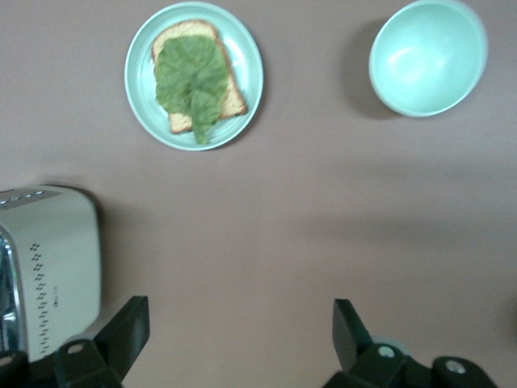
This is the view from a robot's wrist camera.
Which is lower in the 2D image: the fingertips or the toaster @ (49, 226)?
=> The fingertips are lower in the 2D image.
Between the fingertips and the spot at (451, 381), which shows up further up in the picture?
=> The fingertips are further up in the picture.
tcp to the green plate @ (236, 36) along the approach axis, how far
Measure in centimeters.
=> 29.2 centimeters from the fingertips.
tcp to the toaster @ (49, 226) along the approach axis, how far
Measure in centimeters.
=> 24.5 centimeters from the fingertips.
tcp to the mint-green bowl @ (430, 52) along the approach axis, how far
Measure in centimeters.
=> 27.5 centimeters from the fingertips.
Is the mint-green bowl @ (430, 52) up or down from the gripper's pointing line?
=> The gripper should go up.
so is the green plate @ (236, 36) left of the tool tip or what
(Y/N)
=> Y.
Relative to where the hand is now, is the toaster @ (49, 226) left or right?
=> It's left for the toaster @ (49, 226).
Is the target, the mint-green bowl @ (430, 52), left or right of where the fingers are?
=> Easy: right.
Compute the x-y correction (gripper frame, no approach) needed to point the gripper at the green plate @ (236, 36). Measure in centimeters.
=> Move 2.5 centimeters left and 26.1 centimeters up.
